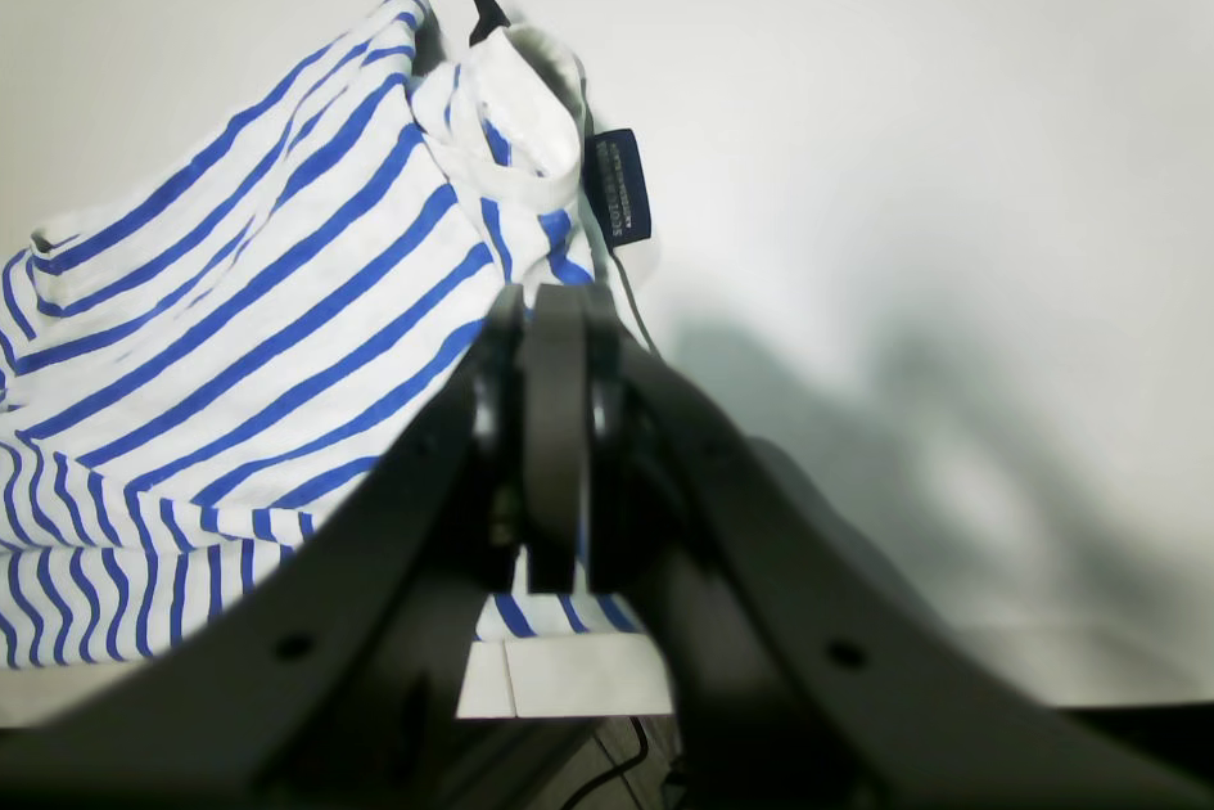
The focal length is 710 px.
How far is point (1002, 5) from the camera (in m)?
0.17
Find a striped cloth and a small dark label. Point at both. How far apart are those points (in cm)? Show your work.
Striped cloth: pixel (179, 368), depth ~ 26.9 cm
Small dark label: pixel (612, 169), depth ~ 20.2 cm
Gap in the image plane ~ 17.0 cm
Depth gap = 26.9 - 20.2 = 6.7 cm
Straight-line distance = sqrt(gap in the image plane**2 + depth gap**2) = sqrt(17.0**2 + 6.7**2) = 18.3 cm
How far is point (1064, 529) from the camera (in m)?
0.16
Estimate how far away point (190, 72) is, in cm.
27.0
